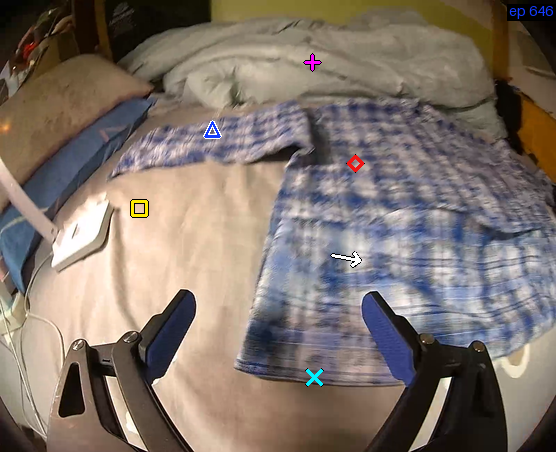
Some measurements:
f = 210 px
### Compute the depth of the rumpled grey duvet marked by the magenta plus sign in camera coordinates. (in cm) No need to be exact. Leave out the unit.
39

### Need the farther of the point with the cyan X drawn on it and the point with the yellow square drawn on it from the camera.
point with the yellow square drawn on it

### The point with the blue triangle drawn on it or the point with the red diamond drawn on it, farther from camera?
point with the blue triangle drawn on it

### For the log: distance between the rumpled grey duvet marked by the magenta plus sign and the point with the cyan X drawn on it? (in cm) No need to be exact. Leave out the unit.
58

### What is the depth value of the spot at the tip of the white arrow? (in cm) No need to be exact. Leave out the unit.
17

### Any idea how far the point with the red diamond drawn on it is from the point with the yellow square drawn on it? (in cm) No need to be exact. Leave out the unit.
31

